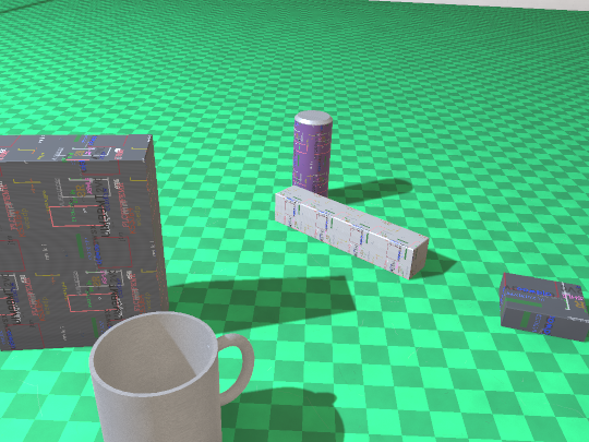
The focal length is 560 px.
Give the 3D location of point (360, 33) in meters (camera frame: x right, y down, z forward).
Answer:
(0.238, -0.676, 2.033)

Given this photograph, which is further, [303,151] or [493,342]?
[303,151]

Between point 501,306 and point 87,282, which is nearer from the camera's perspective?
point 87,282

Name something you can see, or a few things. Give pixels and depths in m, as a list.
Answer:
- mug (169, 421): 0.379 m
- box (62, 234): 0.488 m
- can (312, 151): 0.772 m

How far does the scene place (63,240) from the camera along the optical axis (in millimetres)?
491

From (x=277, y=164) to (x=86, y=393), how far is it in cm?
54.9

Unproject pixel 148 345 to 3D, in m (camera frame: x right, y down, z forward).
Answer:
(-0.116, 0.099, 0.450)

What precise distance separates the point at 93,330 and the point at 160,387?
0.110 metres

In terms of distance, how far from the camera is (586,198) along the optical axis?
2.907 ft

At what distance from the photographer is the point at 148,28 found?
1947mm

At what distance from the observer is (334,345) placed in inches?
22.15

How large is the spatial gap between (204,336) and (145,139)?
0.617 feet

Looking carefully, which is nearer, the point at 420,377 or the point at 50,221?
the point at 50,221

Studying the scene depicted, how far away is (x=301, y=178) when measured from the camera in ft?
2.610

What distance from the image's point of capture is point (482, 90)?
56.15 inches

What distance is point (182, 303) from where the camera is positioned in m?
0.614

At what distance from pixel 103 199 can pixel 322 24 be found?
1.852 metres

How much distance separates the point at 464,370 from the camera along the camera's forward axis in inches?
21.12
